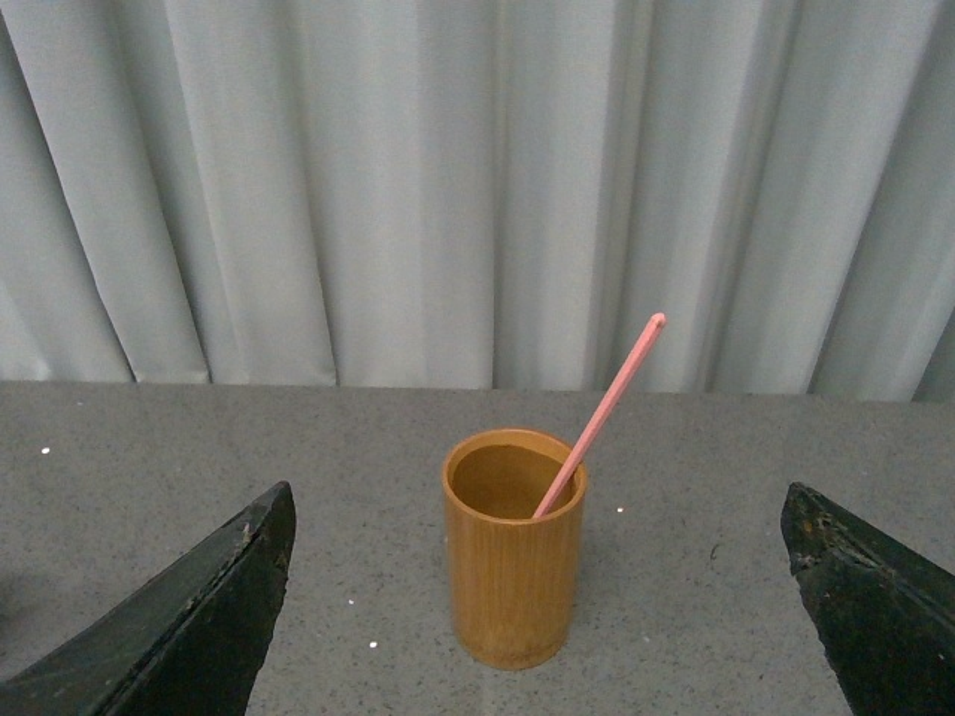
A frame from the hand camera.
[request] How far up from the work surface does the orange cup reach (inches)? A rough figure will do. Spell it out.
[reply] Five inches.
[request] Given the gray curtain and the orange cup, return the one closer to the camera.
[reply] The orange cup.
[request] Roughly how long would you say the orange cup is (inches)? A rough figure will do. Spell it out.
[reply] Six inches.
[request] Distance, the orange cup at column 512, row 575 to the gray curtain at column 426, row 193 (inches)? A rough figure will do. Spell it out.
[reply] Fourteen inches.
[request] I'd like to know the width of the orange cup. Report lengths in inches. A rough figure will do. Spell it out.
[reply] Three inches.
